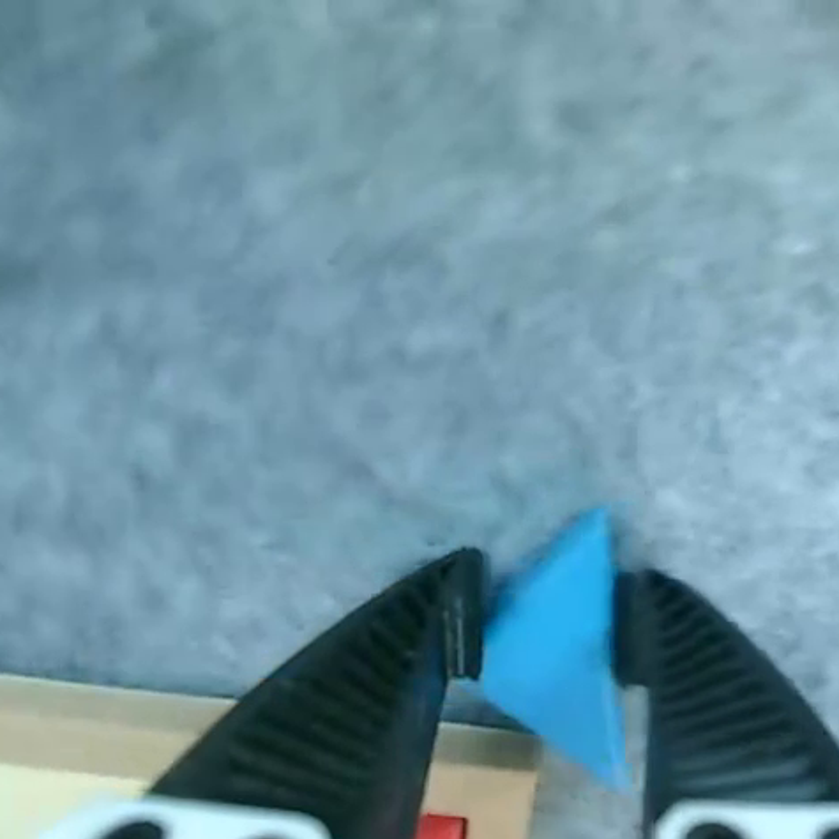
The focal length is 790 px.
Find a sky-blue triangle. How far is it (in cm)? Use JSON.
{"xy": [557, 645], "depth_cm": 11.1}
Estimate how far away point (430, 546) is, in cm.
11.8
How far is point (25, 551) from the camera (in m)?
0.12
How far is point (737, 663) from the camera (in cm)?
9.7
